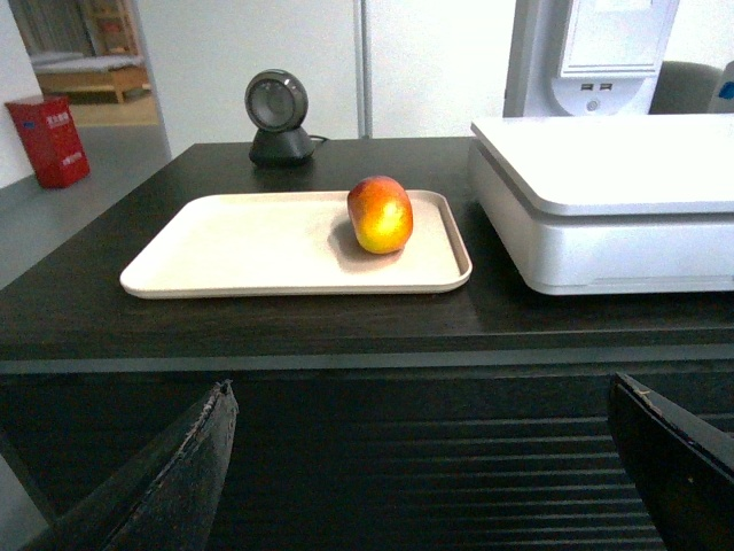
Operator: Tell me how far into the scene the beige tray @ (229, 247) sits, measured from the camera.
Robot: Roughly 46.5cm from the viewpoint.
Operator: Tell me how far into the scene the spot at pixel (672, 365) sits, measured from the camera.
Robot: Roughly 34.5cm from the viewpoint.
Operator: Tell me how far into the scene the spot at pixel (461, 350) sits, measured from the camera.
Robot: Roughly 33.9cm from the viewpoint.
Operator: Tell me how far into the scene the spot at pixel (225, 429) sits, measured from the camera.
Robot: Roughly 8.4cm from the viewpoint.
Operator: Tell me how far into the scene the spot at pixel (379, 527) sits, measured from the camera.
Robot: Roughly 42.1cm from the viewpoint.
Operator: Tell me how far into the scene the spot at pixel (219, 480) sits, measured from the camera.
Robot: Roughly 9.1cm from the viewpoint.
